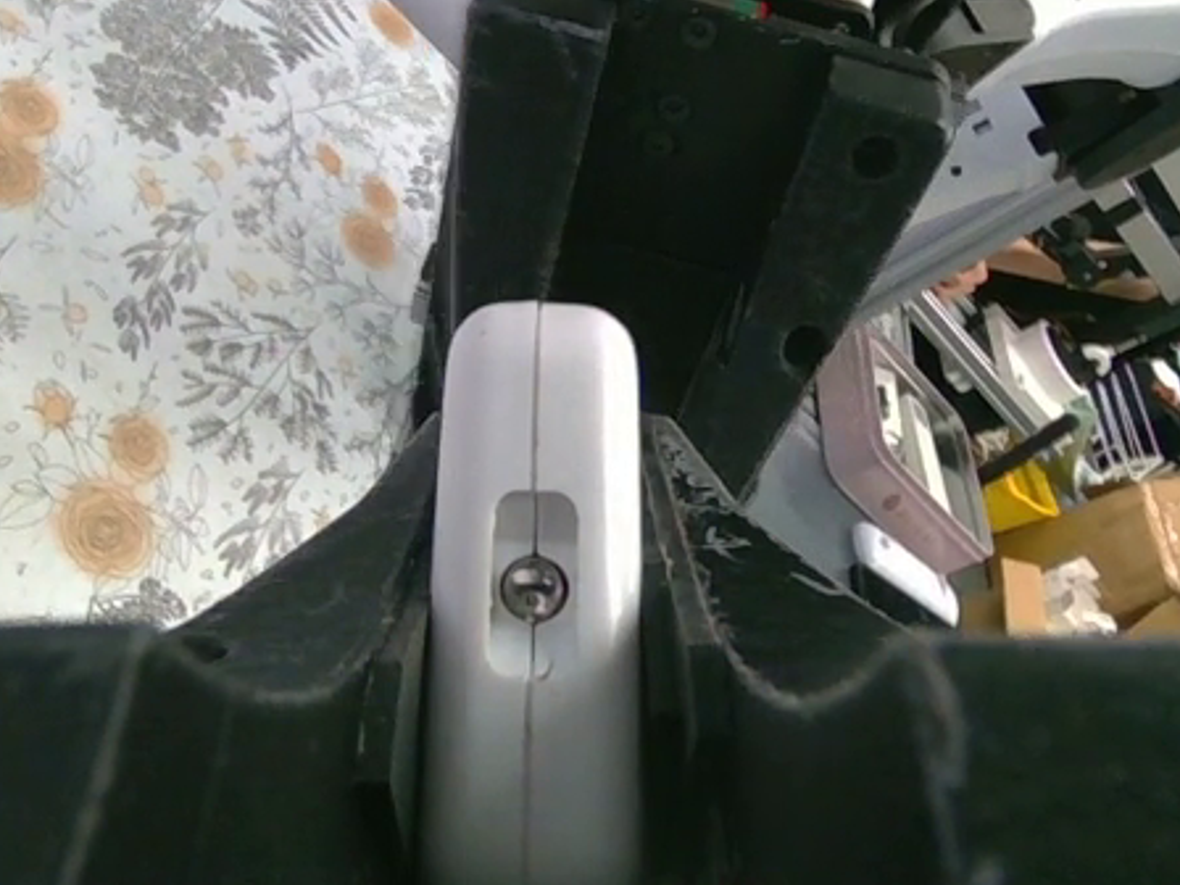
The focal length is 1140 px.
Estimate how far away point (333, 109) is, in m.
0.705
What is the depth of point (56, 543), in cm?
42.8
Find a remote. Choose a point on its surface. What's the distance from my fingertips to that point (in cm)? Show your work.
Where the fingertips would meet: pixel (560, 437), depth ≈ 14.9 cm
Remote: pixel (533, 441), depth ≈ 9.1 cm
Forward = object depth − fingertip depth = 9.1 − 14.9 = -5.8 cm
Right of the fingertips ≈ -0.1 cm
Down from the fingertips ≈ -0.7 cm
Distance = √(forward² + right² + down²) = √((-5.8)² + (-0.1)² + (-0.7)²) = 5.8 cm
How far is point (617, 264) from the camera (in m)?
0.207
